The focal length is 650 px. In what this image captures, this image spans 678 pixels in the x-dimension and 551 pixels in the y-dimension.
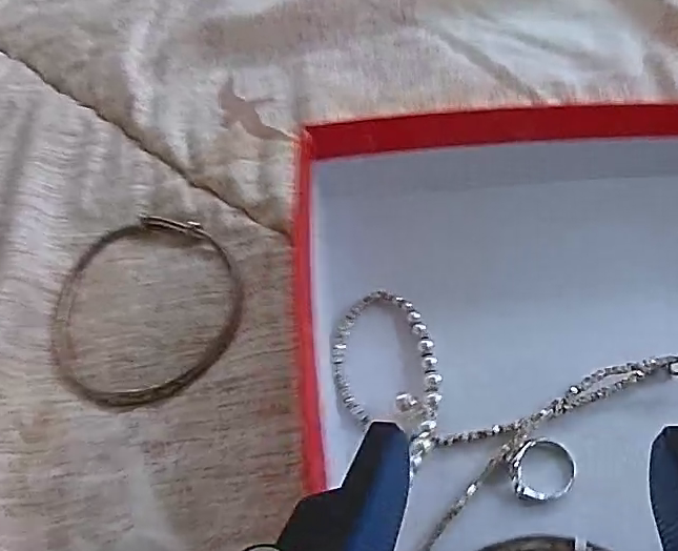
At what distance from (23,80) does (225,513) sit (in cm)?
22.8

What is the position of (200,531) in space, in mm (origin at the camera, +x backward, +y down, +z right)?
(-172, 70, -43)

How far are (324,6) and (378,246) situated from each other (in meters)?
0.128

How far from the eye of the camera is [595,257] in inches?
8.06

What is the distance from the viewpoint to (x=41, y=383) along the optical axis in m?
0.201

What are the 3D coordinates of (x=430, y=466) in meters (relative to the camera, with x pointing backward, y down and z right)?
(-0.176, 0.054, 0.024)

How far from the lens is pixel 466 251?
21.0 centimetres

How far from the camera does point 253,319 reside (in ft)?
0.676

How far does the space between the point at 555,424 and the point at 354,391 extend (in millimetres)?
60

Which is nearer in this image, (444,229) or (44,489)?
(44,489)

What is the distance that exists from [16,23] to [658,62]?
33.6 centimetres

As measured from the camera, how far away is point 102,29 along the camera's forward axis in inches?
11.50

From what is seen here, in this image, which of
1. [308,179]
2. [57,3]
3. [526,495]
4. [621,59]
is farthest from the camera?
[57,3]

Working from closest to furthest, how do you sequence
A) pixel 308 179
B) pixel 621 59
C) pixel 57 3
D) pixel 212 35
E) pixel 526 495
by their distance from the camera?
pixel 526 495, pixel 308 179, pixel 621 59, pixel 212 35, pixel 57 3

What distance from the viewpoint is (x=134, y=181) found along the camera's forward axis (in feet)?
0.788

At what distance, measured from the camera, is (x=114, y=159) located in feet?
0.807

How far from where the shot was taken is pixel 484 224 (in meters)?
0.214

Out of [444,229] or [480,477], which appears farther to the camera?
[444,229]

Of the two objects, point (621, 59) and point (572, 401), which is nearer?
point (572, 401)

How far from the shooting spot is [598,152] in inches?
8.20

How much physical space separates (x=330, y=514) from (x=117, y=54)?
0.251 m

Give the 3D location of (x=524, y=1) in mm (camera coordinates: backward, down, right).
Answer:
(-272, -128, 80)

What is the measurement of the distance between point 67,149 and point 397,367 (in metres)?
0.164
